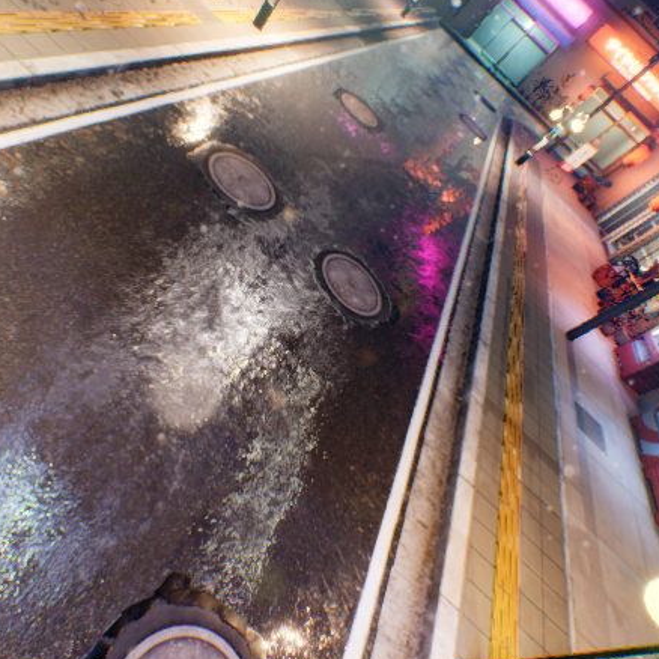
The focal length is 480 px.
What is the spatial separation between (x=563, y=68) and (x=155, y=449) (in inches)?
1317

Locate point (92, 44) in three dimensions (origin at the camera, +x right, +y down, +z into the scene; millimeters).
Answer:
(-2960, -3565, 5491)

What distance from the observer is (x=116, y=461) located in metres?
3.43

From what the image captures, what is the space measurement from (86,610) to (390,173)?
895cm

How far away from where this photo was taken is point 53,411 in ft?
10.9

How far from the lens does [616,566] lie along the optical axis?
21.7 feet

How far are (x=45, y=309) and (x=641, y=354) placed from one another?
37.0 feet

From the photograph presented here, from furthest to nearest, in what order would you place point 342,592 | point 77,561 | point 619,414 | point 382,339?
point 619,414 → point 382,339 → point 342,592 → point 77,561

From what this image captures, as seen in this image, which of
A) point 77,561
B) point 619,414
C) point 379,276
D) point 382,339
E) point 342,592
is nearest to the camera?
point 77,561

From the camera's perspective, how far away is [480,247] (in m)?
10.7

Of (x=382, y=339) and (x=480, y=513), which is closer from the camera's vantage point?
(x=480, y=513)

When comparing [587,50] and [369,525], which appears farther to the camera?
[587,50]

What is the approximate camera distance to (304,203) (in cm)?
706

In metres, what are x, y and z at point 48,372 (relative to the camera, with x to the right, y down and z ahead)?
(-2.09, 0.31, 3.42)

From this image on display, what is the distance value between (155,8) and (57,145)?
401cm

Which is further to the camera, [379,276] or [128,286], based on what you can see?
[379,276]

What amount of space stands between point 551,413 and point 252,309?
206 inches

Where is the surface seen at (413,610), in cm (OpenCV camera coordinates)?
(69, 240, 446)

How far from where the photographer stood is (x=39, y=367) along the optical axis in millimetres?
3394

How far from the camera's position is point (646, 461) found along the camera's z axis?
29.0 ft

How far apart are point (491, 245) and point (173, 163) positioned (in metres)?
7.37

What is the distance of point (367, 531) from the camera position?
4605 millimetres

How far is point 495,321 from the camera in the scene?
849 centimetres
